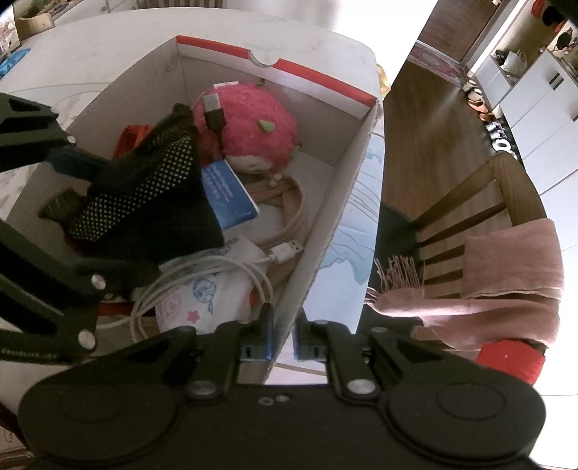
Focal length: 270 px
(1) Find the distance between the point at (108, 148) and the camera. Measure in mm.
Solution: about 197 millimeters
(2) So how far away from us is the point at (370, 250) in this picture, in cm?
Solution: about 26.2 centimeters
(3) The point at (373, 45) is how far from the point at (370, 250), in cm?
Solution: about 117.9 centimeters
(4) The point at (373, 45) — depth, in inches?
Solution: about 36.4 inches
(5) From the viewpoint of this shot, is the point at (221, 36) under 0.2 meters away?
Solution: no
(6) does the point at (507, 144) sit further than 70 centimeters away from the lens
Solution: yes
